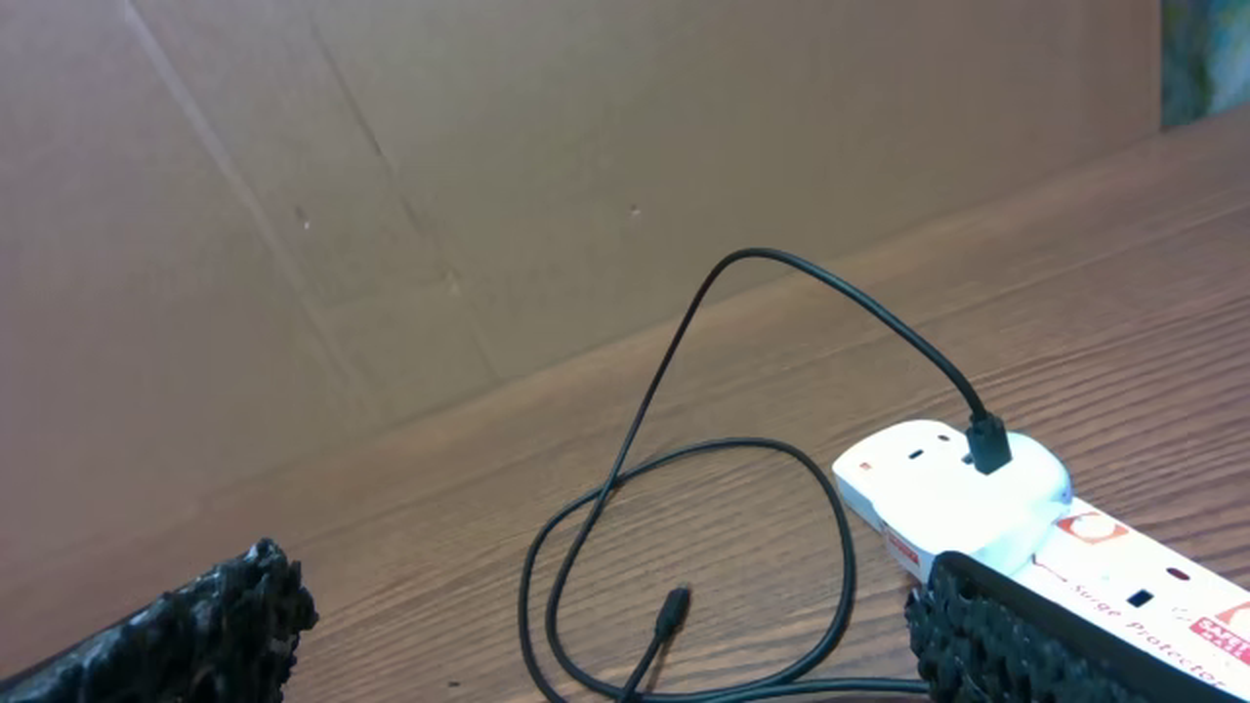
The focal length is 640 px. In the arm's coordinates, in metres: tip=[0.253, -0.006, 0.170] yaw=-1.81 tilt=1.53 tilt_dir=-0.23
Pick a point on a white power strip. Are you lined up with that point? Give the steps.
White power strip: at (1161, 602)
Spot straight below the gripper: below the image
Offset right in the image ≈ 0.133 m
Offset up in the image ≈ 0.081 m
Image right, in the arm's axes = (cos(yaw), sin(yaw)) = (cos(-1.81), sin(-1.81)) = (-0.237, -0.972)
Image up, in the arm's axes = (-sin(yaw), cos(yaw)) = (0.972, -0.237)
Move = offset right * image right + offset up * image up = 0.133 * (-0.237, -0.972) + 0.081 * (0.972, -0.237) = (0.047, -0.148) m
Target = tip + move = (0.253, -0.006) + (0.047, -0.148) = (0.300, -0.154) m
Distance to move = sqrt(0.047^2 + (-0.148)^2) = 0.155 m
Lined up (within 0.02 m)? 0.155 >= 0.02, so no
